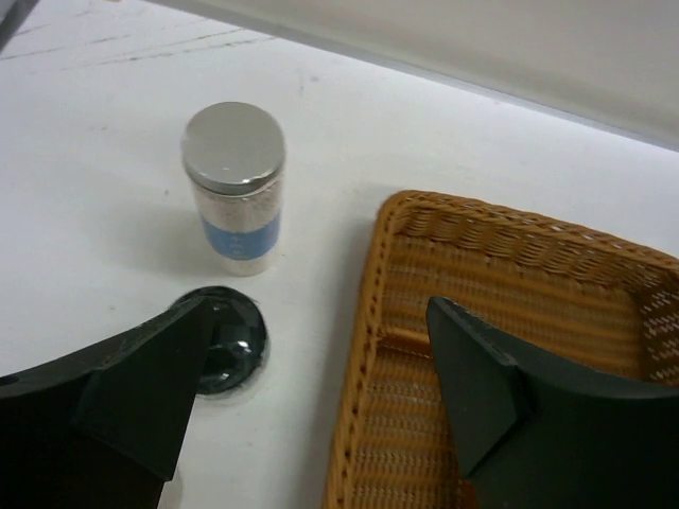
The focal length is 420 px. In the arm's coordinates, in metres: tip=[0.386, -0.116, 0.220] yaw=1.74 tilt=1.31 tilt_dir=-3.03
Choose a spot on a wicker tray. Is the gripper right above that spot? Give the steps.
Wicker tray: pixel (590, 296)
Going straight down, the gripper lands at: (278, 383)
Gap right in the picture ≈ 0.289 m
Gap up in the picture ≈ 0.083 m
Picture right, in the arm's axes = (cos(yaw), sin(yaw)) = (cos(1.74), sin(1.74)) = (-0.168, 0.986)
Picture up, in the arm's axes = (-sin(yaw), cos(yaw)) = (-0.986, -0.168)
Move = gap right × picture right + gap up × picture up = 0.289 × (-0.168, 0.986) + 0.083 × (-0.986, -0.168) = (-0.130, 0.271) m
Goal = tip + move = (0.386, -0.116) + (-0.130, 0.271) = (0.256, 0.155) m
Distance to move = √((-0.130)² + 0.271²) = 0.301 m
Lined up (within 0.02 m)? 0.301 ≥ 0.02, so no
